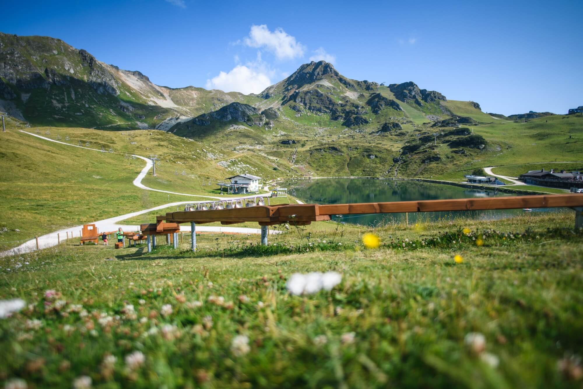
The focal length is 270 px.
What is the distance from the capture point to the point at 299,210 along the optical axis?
7.84 metres

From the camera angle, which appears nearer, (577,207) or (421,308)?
(421,308)

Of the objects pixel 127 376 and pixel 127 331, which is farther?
pixel 127 331

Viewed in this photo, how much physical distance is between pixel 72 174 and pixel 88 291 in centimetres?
7802

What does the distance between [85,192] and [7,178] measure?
16.8 m

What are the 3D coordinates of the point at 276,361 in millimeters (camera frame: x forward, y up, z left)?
(1793, -1110, 100)

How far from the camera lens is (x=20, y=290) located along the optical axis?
4668mm

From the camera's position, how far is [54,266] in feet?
37.5

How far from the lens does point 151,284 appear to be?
183 inches

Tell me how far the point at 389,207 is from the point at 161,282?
599 cm

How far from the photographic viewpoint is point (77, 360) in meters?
1.91

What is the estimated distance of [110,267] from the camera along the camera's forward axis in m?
8.86

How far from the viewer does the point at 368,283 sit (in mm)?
3207

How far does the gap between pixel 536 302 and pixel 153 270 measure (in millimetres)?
7721

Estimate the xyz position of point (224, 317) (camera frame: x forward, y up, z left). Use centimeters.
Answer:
(264, -121, 65)

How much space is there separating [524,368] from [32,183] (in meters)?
71.7

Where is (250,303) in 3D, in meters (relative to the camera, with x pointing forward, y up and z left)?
(3.04, -1.23, 0.47)

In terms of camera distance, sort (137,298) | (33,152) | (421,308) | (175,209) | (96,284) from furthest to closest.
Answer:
(33,152) → (175,209) → (96,284) → (137,298) → (421,308)

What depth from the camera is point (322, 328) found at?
219 centimetres

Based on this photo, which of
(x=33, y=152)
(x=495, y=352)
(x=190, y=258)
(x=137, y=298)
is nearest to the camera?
(x=495, y=352)

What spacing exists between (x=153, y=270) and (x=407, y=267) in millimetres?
6267

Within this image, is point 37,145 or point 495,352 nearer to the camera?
point 495,352

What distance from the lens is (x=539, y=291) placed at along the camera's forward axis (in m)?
2.50
